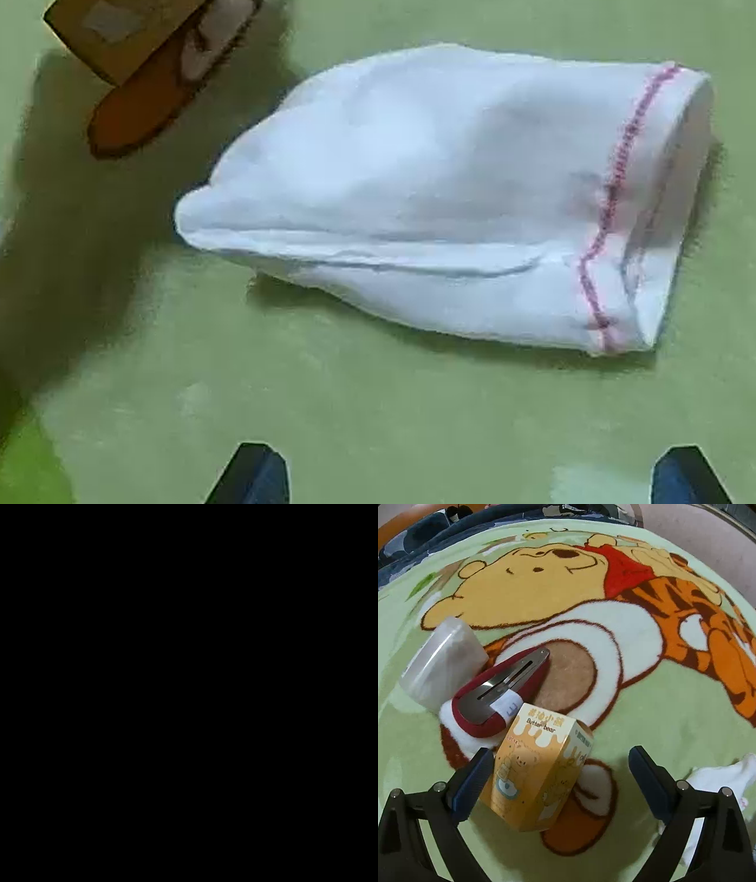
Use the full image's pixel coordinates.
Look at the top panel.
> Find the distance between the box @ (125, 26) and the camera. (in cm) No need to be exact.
about 24 cm
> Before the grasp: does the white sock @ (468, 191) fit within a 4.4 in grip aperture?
yes
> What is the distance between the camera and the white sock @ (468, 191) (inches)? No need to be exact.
about 6 in
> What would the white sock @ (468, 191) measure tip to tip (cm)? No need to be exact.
about 12 cm
